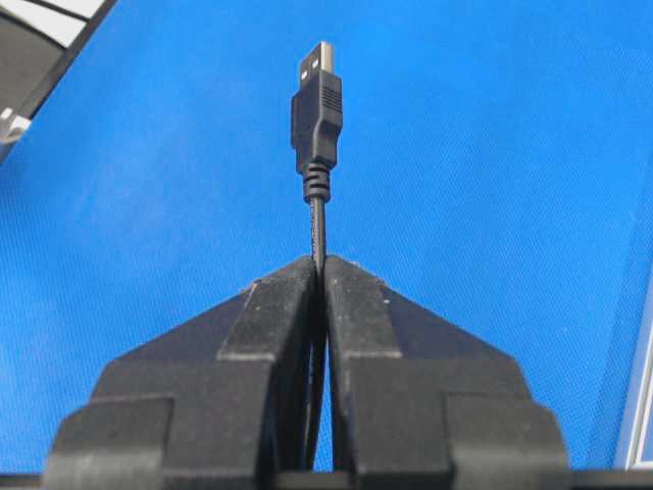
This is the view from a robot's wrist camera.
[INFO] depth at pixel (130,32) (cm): 30.3
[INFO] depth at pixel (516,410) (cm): 7.1
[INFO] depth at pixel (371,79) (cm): 29.6
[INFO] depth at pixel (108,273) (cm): 25.5
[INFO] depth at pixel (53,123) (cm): 28.2
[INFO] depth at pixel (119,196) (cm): 26.8
